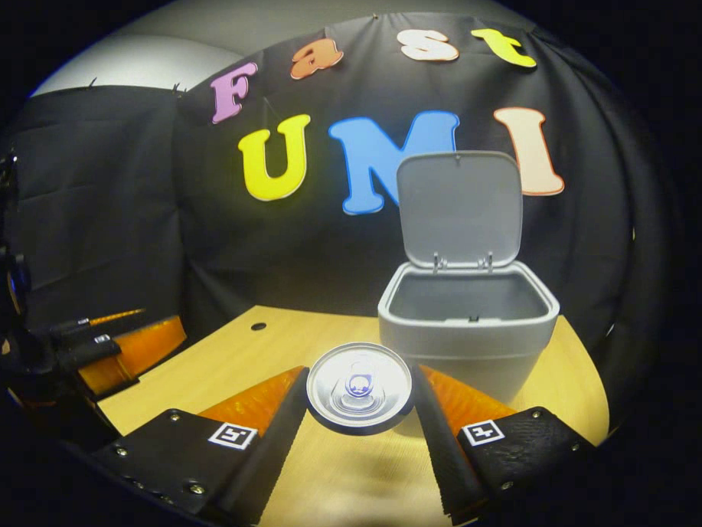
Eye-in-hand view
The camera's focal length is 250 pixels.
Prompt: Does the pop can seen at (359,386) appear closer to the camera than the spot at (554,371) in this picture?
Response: Yes

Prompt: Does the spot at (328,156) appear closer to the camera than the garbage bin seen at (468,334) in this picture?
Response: No

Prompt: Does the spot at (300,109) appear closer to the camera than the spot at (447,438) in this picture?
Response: No

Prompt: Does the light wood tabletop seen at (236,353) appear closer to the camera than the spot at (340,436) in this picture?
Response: No

